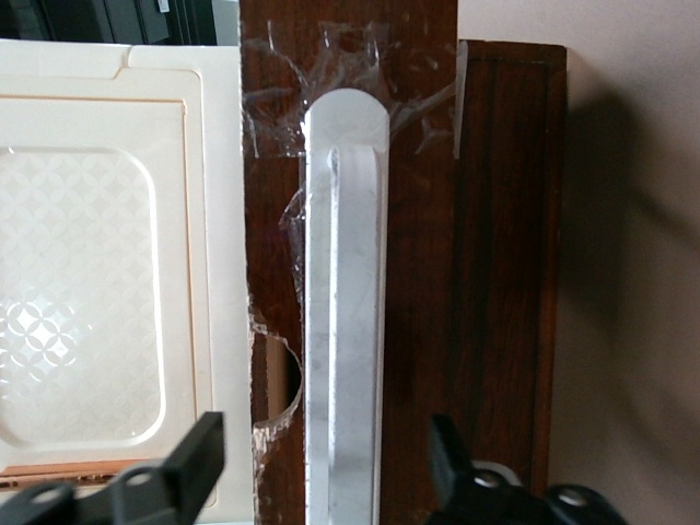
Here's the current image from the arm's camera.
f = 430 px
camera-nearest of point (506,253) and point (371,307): Point (371,307)
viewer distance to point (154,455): 30.9cm
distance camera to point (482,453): 31.3cm
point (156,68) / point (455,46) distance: 22.4cm
